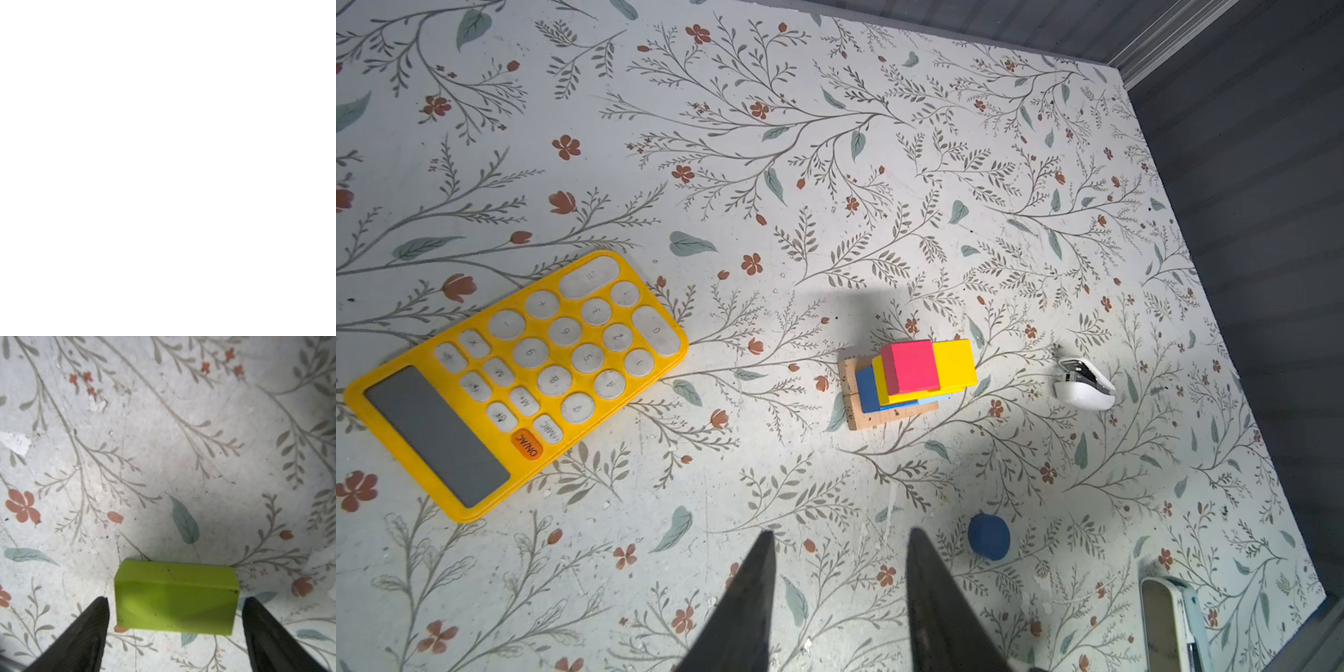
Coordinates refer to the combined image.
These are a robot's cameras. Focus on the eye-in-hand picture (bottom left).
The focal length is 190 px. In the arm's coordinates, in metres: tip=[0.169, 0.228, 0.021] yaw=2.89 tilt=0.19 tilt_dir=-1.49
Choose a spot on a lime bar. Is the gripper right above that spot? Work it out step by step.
Lime bar: at (176, 588)
Spot straight below the gripper: (174, 607)
Gap right in the picture ≈ 0.001 m
Gap up in the picture ≈ 0.013 m
Picture right, in the arm's axes = (cos(yaw), sin(yaw)) = (cos(2.89), sin(2.89)) = (-0.969, 0.249)
Picture up, in the arm's axes = (-sin(yaw), cos(yaw)) = (-0.249, -0.969)
Move = gap right · picture right + gap up · picture up = 0.001 · (-0.969, 0.249) + 0.013 · (-0.249, -0.969) = (-0.004, -0.012) m
Goal = tip + move = (0.169, 0.228) + (-0.004, -0.012) = (0.165, 0.216) m
Length of the move = √((-0.004)² + (-0.012)²) = 0.013 m
Lined up (within 0.02 m)? 0.013 < 0.02, so yes
